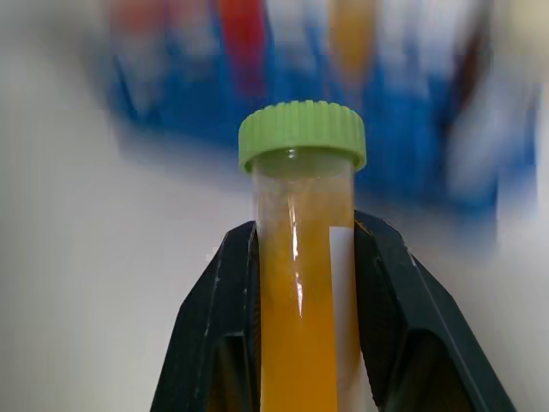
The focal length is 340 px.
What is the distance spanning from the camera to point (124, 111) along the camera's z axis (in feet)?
0.65

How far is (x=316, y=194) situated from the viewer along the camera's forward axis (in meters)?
0.08

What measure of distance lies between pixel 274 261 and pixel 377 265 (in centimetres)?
2.4

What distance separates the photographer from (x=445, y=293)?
0.06 m

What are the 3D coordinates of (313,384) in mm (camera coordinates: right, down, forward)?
(10, 40, 76)

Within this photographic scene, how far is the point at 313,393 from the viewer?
0.08 m

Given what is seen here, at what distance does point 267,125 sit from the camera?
0.08 metres

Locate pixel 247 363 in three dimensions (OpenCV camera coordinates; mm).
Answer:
(-4, 28, 61)

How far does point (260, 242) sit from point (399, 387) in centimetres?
4.3

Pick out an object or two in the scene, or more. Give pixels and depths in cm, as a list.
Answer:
- green-capped yellow tube (302, 257): 7.8 cm

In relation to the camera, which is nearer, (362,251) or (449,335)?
(449,335)

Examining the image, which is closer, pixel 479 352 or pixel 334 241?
pixel 479 352

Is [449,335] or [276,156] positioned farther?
[276,156]

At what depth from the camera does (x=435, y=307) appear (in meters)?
0.06

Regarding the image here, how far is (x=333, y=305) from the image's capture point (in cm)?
7.7

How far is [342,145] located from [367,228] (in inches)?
0.81

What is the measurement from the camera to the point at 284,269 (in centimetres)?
7.9
